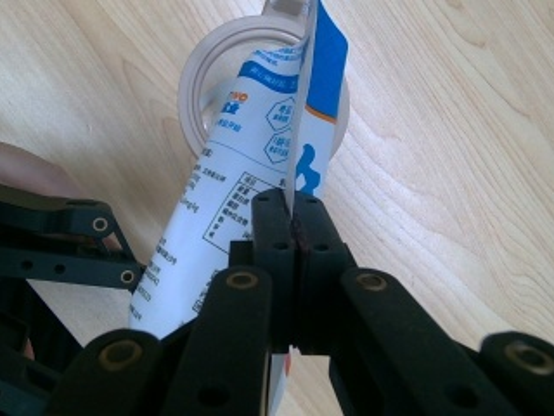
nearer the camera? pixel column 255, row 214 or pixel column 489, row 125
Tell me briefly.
It's pixel column 255, row 214.
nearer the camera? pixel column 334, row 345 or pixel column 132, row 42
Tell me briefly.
It's pixel column 334, row 345.
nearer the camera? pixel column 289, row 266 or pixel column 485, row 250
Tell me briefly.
It's pixel column 289, row 266.
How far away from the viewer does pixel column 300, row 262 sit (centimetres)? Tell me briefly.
Depth: 8.3 centimetres.
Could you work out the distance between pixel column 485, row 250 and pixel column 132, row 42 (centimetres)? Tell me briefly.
It comes to 29.8 centimetres.
